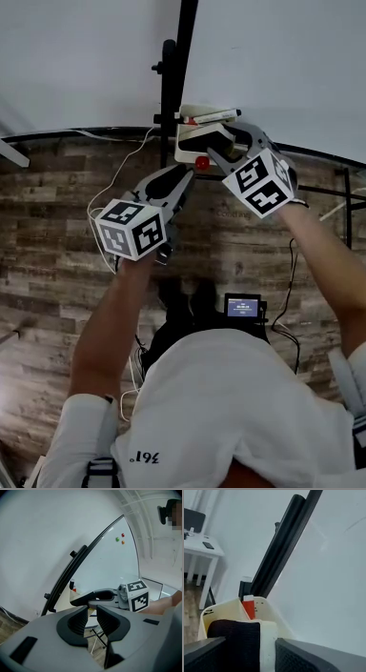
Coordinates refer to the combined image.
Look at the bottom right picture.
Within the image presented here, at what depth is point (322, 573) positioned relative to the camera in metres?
0.134

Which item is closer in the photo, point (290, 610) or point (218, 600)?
point (290, 610)

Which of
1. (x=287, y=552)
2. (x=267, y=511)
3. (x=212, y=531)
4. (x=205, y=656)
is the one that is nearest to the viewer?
(x=205, y=656)

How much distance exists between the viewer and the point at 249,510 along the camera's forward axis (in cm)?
93.4

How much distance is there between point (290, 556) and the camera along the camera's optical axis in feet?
0.554

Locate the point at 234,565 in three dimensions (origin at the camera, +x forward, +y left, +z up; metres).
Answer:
(1.035, 0.369, 0.150)

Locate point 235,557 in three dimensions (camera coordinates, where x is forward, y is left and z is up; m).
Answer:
(1.031, 0.360, 0.223)

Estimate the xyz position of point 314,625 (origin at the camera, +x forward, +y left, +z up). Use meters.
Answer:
(0.132, -0.046, -0.051)

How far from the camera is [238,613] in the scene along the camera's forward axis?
0.497 ft

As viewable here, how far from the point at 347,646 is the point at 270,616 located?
10.7 centimetres

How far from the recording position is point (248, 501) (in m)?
0.971

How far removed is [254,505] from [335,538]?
1007mm

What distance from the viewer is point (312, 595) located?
0.454 feet

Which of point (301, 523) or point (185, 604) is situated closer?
point (301, 523)

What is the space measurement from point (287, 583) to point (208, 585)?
1.167m

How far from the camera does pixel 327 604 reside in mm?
125

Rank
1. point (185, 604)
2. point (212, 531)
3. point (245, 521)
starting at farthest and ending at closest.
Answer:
point (212, 531) > point (185, 604) > point (245, 521)

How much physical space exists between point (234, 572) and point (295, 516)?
0.956m

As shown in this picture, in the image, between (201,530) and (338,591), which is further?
(201,530)

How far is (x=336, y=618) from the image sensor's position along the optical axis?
0.116 m

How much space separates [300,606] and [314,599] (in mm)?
21

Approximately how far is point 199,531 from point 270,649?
1533mm

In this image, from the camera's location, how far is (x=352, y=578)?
11.0 cm
